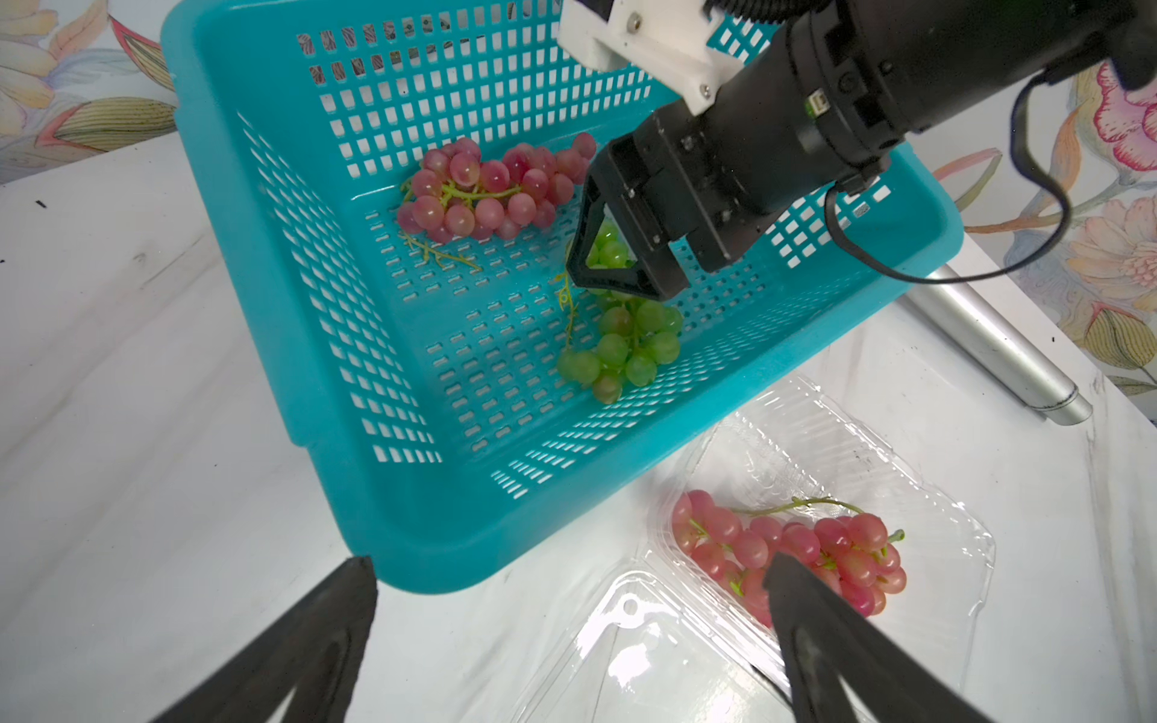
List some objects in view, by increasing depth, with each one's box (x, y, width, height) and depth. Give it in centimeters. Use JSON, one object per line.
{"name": "red grape bunch", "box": [671, 490, 236, 137], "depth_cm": 22.3}
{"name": "clear plastic container", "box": [515, 376, 479, 347], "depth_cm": 22.5}
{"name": "teal plastic basket", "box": [163, 0, 799, 593], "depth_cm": 23.3}
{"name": "red grape bunch", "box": [397, 133, 200, 112], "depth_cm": 25.6}
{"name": "silver metal tube", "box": [906, 266, 186, 159], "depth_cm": 32.2}

